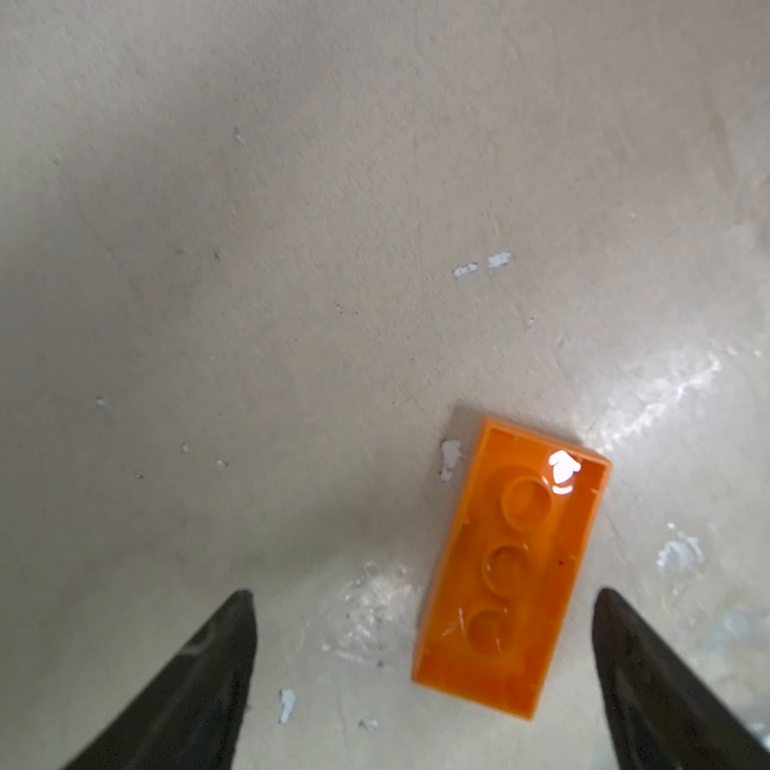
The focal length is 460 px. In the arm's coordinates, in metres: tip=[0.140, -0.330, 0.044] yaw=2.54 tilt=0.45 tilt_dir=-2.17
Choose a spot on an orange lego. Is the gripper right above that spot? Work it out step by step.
Orange lego: at (512, 576)
Where the gripper would land: (427, 546)
Gap right in the image ≈ 0.022 m
Gap up in the image ≈ -0.002 m
Image right, in the arm's axes = (cos(yaw), sin(yaw)) = (cos(2.54), sin(2.54)) = (-0.824, 0.566)
Image up, in the arm's axes = (-sin(yaw), cos(yaw)) = (-0.566, -0.824)
Move = gap right * image right + gap up * image up = 0.022 * (-0.824, 0.566) + (-0.002) * (-0.566, -0.824) = (-0.017, 0.014) m
New position = tip + move = (0.140, -0.330) + (-0.017, 0.014) = (0.123, -0.316) m
Length of the move = sqrt((-0.017)^2 + 0.014^2) = 0.022 m
Lined up (within 0.02 m)? 0.022 >= 0.02, so no
